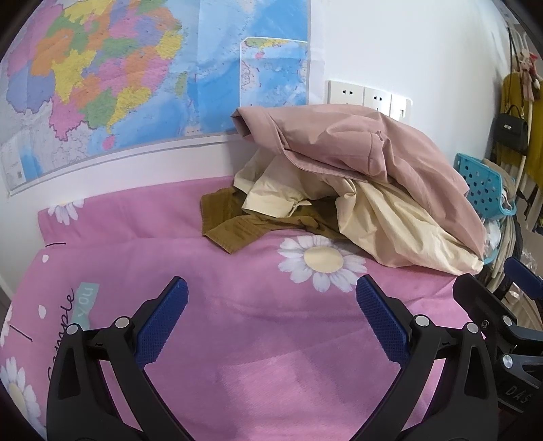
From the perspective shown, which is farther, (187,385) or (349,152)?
(349,152)

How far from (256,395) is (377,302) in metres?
0.15

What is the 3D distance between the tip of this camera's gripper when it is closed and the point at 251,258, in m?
0.18

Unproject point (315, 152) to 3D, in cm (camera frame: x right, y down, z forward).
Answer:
(5.9, -8.9, 26.6)

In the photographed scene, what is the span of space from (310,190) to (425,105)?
44.6cm

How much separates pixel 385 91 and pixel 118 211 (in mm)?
644

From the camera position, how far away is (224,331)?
20.5cm

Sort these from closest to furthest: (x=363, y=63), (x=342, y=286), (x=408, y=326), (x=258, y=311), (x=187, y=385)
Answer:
(x=408, y=326) → (x=187, y=385) → (x=258, y=311) → (x=342, y=286) → (x=363, y=63)

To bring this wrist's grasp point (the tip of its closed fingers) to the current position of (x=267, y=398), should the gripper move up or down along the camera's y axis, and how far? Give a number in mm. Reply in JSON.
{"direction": "down", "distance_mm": 124}

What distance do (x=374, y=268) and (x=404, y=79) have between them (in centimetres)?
45.0

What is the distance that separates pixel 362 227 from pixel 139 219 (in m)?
0.41

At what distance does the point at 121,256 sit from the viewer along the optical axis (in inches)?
11.06

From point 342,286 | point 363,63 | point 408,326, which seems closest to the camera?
point 408,326

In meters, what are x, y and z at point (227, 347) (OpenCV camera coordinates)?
(-0.047, 0.135, 0.186)

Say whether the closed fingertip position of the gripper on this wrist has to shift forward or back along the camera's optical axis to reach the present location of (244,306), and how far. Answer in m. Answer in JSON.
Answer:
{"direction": "forward", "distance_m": 0.106}

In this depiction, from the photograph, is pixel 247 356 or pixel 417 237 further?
pixel 417 237

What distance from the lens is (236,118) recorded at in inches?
11.73

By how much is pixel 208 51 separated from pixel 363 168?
1.055 feet

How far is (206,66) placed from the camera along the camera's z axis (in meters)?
0.28

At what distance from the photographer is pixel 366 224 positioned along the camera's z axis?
0.930 feet

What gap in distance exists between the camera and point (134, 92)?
0.27m

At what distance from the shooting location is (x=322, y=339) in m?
0.20

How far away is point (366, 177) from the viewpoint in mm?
282

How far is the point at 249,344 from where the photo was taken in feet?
0.63

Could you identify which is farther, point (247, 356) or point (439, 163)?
point (439, 163)

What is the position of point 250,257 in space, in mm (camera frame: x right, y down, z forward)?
(-31, 56, 305)

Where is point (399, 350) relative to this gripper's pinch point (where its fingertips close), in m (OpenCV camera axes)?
(0.050, 0.017, -0.072)
